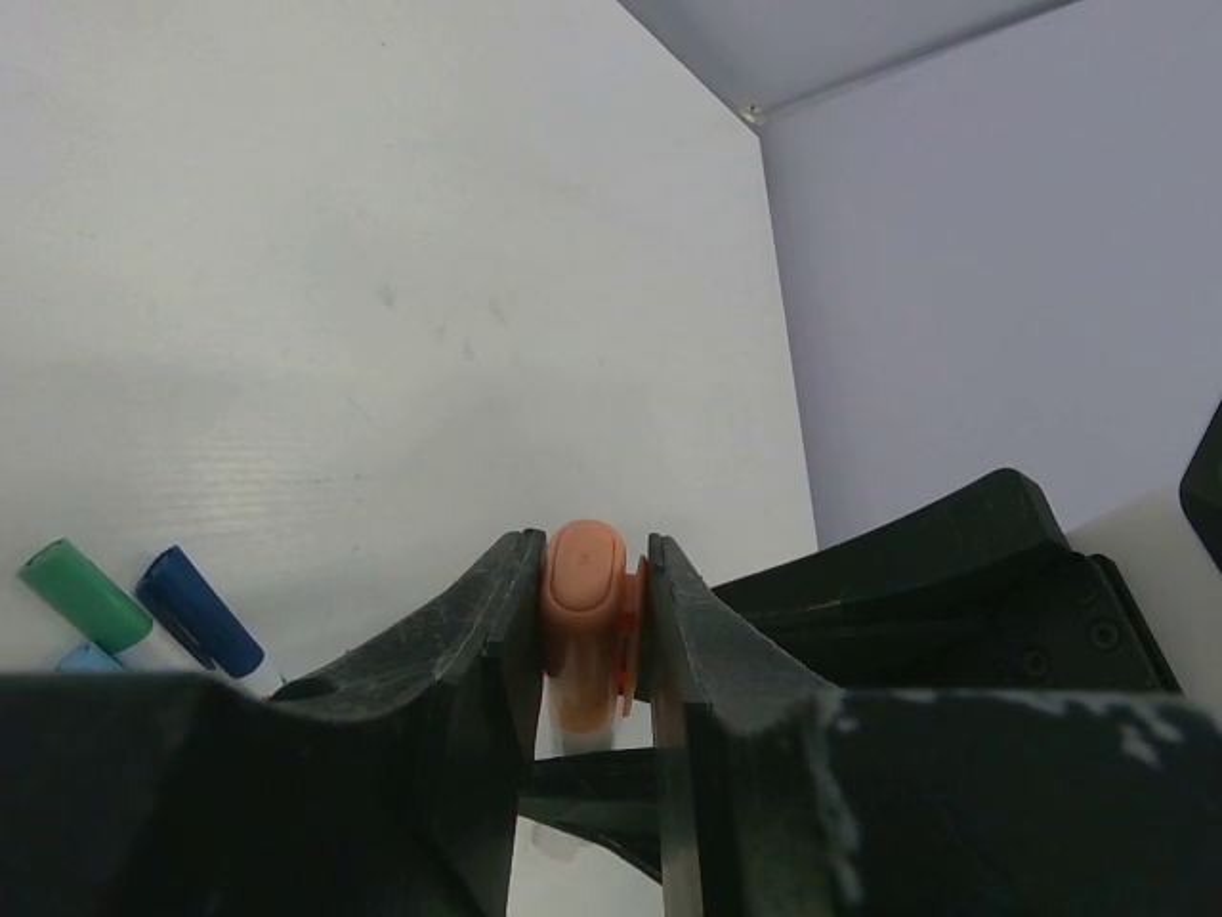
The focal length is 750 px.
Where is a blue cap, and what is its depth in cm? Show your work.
Pixel: (172, 587)
Endpoints: (152, 564), (242, 675)
Apparent size = sqrt((242 - 152)**2 + (675 - 564)**2) = 143 px
Actual size ~ 4.1 cm
Distance = focal length * actual size / apparent size = 750 * 4.1 / 143 = 21.5 cm
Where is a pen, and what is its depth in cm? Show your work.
Pixel: (62, 574)
Endpoints: (91, 639), (128, 598)
Apparent size = sqrt((128 - 91)**2 + (639 - 598)**2) = 55 px
Actual size ~ 1.3 cm
Distance = focal length * actual size / apparent size = 750 * 1.3 / 55 = 17.7 cm
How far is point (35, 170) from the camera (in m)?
0.192
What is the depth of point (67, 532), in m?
0.187
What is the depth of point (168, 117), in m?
0.224
